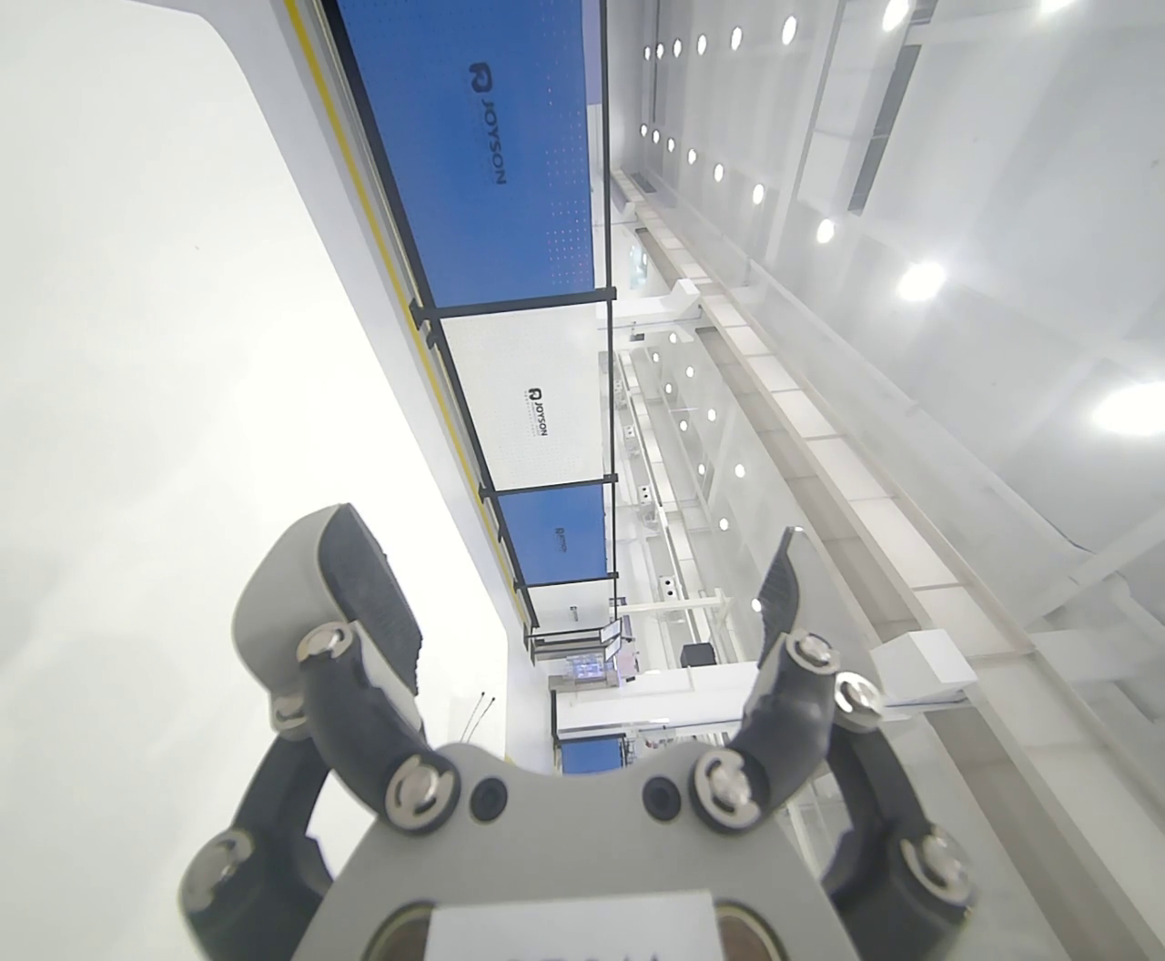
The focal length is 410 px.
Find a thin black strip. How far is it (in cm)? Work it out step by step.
Pixel: (596, 295)
Opposite edges: (424, 315), (616, 292)
Size in the image = sqrt((616 - 424)^2 + (315 - 292)^2) = 193 px
Real size ≈ 93.4 cm
Distance = focal length * real size / size in the image = 410 * 93.4 / 193 = 198.4 cm
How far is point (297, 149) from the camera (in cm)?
128.1
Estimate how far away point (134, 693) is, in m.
0.181
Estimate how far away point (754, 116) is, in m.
4.810
